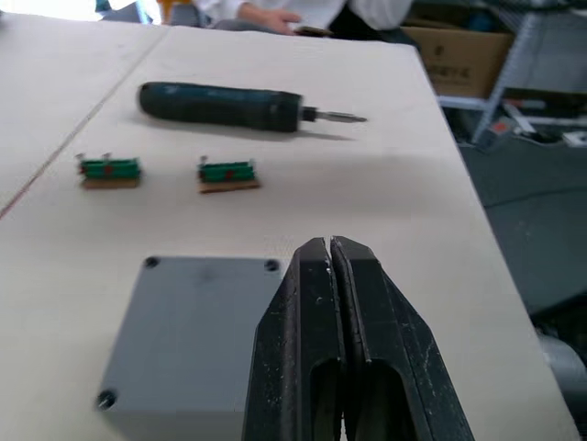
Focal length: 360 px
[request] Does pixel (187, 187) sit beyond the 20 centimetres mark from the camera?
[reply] yes
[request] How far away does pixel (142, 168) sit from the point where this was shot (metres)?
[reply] Looks like 0.320 metres.
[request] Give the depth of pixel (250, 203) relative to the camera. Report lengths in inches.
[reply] Estimated at 11.7 inches.
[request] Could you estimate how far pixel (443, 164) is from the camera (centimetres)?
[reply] Approximately 35.6 centimetres.
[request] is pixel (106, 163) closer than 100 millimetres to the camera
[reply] no
